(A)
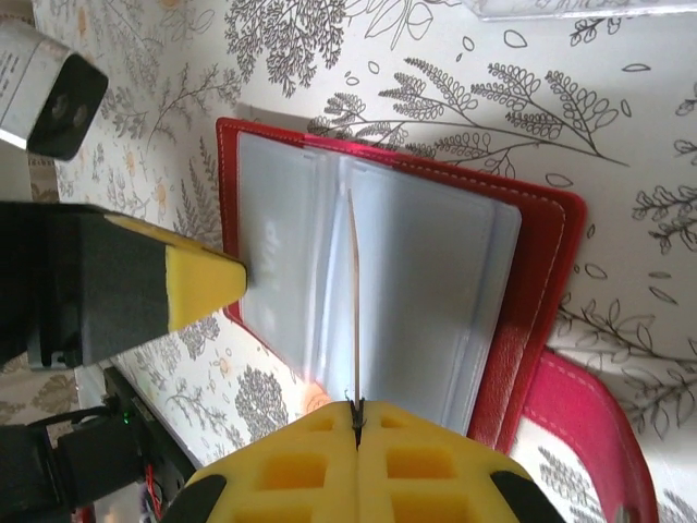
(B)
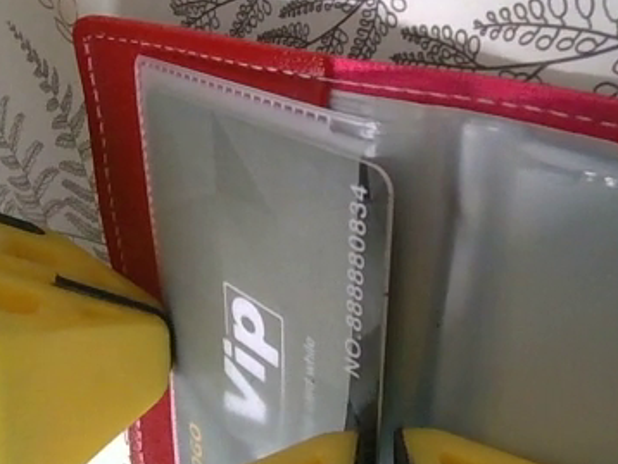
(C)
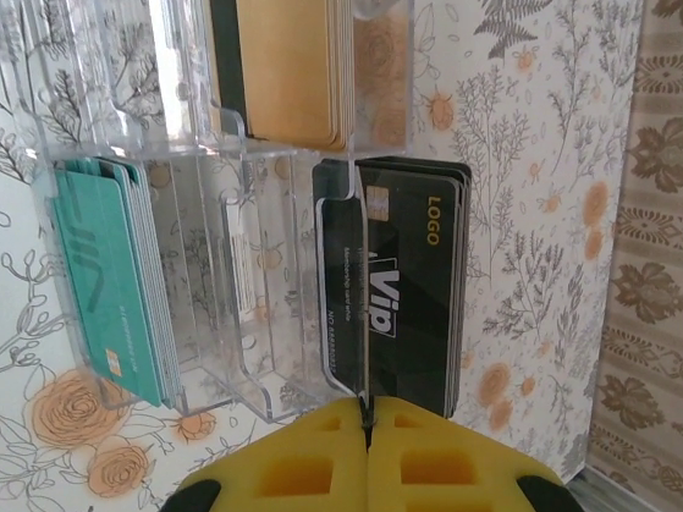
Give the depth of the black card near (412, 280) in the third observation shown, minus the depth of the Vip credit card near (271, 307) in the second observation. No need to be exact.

0.05 m

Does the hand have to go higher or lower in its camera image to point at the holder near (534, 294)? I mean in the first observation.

Up

